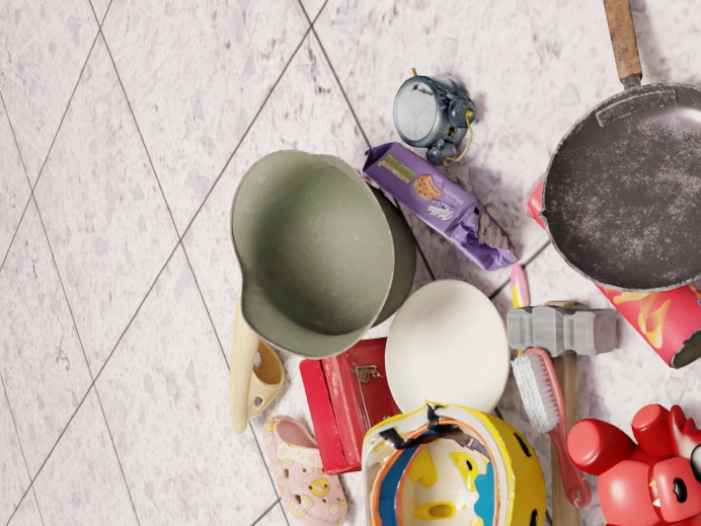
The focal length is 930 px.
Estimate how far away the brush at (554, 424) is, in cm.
95.1
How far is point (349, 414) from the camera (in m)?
1.115
